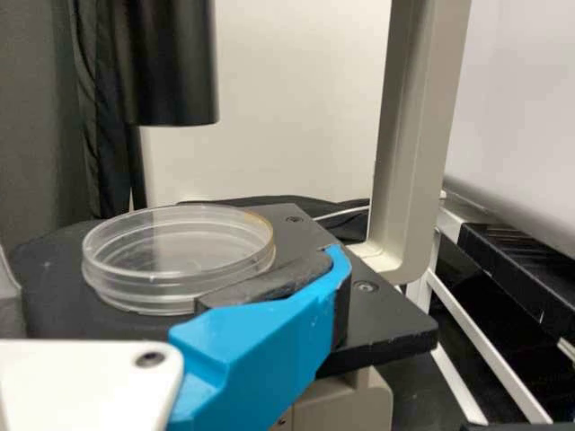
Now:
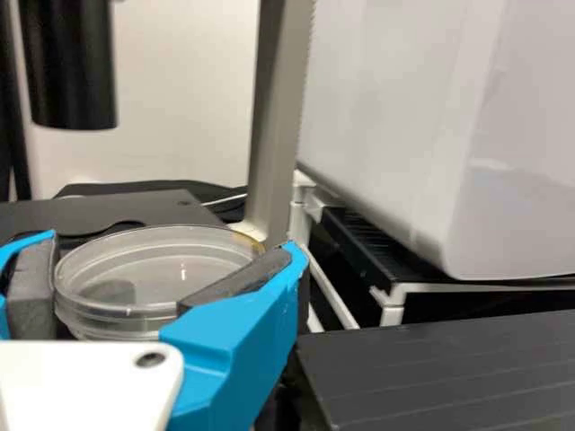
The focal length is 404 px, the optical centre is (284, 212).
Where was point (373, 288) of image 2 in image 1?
[562, 341]
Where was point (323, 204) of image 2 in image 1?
[463, 219]
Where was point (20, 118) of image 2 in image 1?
[138, 140]
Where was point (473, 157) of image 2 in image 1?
out of view
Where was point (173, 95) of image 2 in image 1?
[278, 109]
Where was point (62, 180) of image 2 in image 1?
[175, 198]
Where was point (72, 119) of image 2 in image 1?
[161, 115]
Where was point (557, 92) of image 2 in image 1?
out of view
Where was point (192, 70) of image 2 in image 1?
[297, 81]
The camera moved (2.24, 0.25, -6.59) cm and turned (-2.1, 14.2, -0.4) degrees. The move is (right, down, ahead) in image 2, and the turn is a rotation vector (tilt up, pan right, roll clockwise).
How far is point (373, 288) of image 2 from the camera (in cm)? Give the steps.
In image 1: (562, 341)
Lens distortion: small
With the camera's turn undone = (562, 341) rotated by (2.1, -14.2, 0.4) degrees = (431, 312)
Disparity in x = 431 − 373 = 58 px
Pixels from centre = 431 − 284 = 147 px
Depth = (focal length × move right − pixels from centre × move ahead) ÷ disparity = (404 × 2.24 − 147 × (-6.59)) ÷ 58 = (904.96 − (-968.73)) ÷ 58 = 1873.69 ÷ 58 = 32.3 cm
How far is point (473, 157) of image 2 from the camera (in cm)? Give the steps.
In image 1: out of view, so can't triangulate
Depth by eye ≈ 25.9 cm
